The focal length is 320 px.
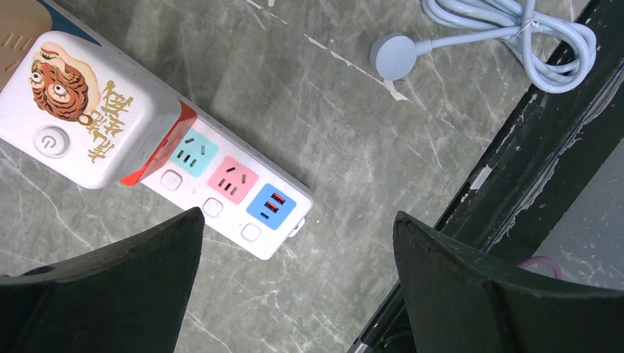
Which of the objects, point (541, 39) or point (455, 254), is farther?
point (541, 39)

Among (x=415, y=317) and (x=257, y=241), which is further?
(x=257, y=241)

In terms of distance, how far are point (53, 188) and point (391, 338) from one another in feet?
1.257

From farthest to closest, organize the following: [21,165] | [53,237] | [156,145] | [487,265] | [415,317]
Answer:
[53,237], [21,165], [156,145], [415,317], [487,265]

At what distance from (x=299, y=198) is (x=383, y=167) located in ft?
0.313

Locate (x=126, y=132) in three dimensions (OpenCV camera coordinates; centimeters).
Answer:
(-8.6, -2.2, 14.8)

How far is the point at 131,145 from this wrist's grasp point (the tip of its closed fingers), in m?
0.087

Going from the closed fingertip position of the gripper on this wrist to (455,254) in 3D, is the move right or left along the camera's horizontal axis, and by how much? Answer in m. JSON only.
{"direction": "right", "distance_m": 0.048}

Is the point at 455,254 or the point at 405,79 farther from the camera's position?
the point at 405,79

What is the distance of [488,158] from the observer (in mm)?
331

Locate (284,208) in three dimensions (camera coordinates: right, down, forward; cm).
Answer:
(-2.4, 2.7, 29.0)

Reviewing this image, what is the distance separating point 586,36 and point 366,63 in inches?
7.73

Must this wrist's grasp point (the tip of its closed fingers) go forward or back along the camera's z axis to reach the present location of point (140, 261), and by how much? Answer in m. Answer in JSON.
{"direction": "back", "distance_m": 0.057}

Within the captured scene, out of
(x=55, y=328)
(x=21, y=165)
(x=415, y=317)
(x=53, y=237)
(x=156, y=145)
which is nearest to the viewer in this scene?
(x=55, y=328)

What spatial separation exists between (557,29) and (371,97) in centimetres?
16.7

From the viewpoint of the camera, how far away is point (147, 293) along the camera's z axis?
3.82 inches

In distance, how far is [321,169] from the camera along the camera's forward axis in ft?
1.038

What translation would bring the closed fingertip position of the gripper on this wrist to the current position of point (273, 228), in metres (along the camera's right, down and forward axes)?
(-0.029, 0.029, 0.145)

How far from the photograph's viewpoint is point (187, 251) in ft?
0.417

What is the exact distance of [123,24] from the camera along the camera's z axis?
0.864 ft

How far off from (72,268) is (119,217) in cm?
26.4

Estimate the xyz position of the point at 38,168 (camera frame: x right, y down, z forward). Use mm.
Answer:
(-250, -10, 288)

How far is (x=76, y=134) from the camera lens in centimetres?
14.4

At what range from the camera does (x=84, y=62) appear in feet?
0.457

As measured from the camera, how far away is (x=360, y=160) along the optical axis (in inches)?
12.52

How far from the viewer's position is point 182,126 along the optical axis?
0.230 m

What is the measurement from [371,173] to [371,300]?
15.3 cm
